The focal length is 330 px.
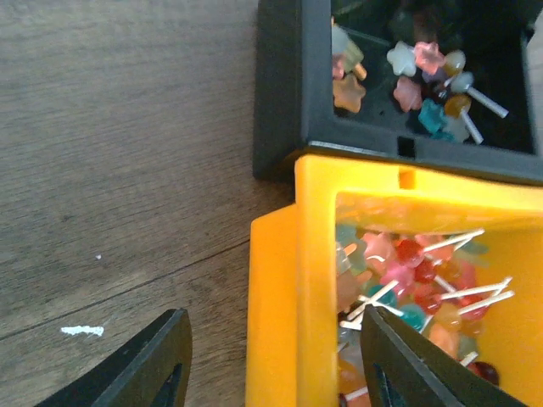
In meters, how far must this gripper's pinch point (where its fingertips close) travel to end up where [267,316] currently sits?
0.035

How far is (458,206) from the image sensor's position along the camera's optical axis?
119mm

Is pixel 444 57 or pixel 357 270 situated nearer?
pixel 357 270

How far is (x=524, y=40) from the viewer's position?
196mm

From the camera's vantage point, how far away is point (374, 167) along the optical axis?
100 mm

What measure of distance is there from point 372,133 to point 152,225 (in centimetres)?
10.0

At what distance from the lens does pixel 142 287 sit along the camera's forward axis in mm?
141

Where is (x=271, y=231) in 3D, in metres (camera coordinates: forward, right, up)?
(0.134, -0.002, -0.010)

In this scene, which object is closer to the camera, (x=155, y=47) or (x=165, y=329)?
(x=165, y=329)

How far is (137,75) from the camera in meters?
0.153

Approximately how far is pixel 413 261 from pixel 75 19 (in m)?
0.200

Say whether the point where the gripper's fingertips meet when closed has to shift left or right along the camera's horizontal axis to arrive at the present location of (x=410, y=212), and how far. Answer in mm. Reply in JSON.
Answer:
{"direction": "right", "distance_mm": 52}

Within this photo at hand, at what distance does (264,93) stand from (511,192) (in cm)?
10.5

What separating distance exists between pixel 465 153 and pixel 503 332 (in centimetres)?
12.9

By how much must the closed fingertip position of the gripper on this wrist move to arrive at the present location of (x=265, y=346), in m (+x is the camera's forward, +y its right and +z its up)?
(0.035, -0.004, -0.020)

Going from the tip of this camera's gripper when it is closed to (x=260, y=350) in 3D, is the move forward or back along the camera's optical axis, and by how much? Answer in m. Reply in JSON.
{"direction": "forward", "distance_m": 0.039}

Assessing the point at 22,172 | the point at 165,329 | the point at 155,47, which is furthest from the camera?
the point at 155,47

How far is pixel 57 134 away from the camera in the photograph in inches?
5.41

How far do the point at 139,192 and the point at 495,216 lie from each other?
0.152 metres

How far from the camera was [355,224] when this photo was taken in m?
0.155

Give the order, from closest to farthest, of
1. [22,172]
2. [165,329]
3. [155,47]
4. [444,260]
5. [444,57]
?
1. [165,329]
2. [22,172]
3. [155,47]
4. [444,260]
5. [444,57]

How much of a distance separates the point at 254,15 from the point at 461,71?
143 millimetres

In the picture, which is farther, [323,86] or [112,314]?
[112,314]

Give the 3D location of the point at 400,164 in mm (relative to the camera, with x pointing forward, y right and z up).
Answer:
(104, 39, 13)

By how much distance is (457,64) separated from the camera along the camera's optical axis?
21.3 cm

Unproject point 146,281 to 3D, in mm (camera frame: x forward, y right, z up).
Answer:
(142, -55, -32)

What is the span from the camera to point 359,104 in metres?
0.190
